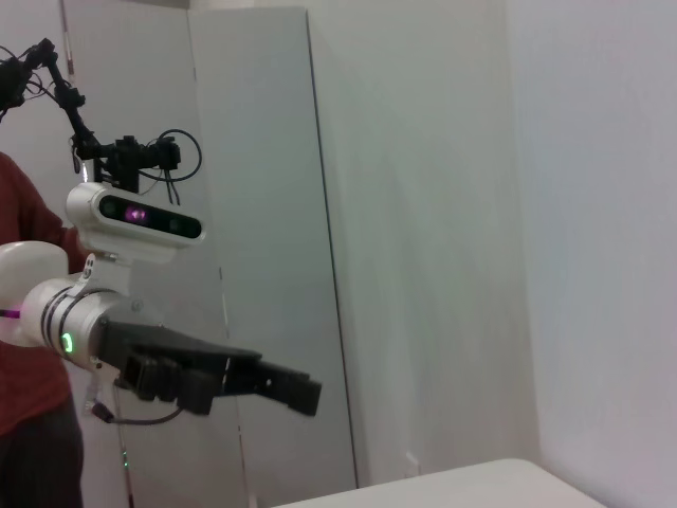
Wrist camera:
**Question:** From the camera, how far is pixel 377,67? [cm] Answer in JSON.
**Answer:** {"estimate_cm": 159.6}

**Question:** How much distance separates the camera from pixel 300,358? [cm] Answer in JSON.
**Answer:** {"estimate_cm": 204.4}

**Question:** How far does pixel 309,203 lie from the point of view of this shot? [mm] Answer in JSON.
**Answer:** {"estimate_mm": 2016}

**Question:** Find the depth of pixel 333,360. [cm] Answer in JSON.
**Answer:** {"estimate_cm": 205.8}

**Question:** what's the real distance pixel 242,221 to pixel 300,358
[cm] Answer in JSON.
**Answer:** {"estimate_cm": 47.1}

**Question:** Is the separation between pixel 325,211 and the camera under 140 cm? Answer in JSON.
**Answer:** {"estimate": false}

